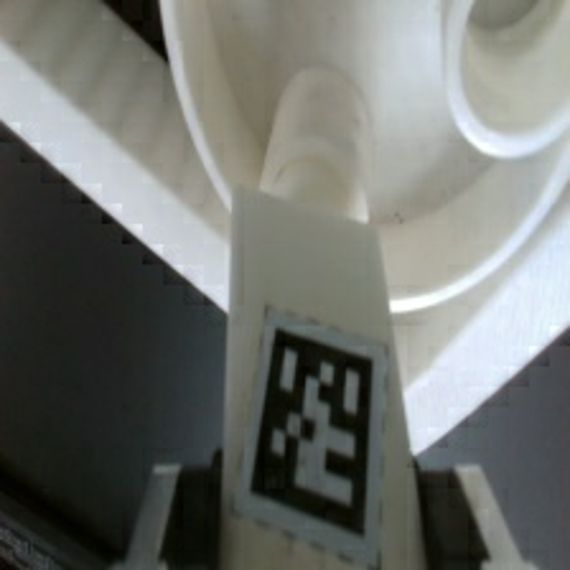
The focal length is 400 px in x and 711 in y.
Question: The spot at column 169, row 82 vs the spot at column 13, row 469: is the first one farther from the camera?
Answer: No

Question: Tell me the distance between the camera and the spot at column 52, row 120. (in m)
Answer: It's roughly 0.126 meters from the lens.

Question: How long would a straight line from the spot at column 444, row 375 to the spot at column 52, row 120 be, in m?
Answer: approx 0.134 meters

Question: Next, the distance between the spot at column 118, row 291 and the spot at column 13, row 469. (in m)
Answer: About 0.252 meters apart.

Question: At what distance from the camera does the spot at column 444, row 375 appear, in m?
Answer: That's 0.135 meters.

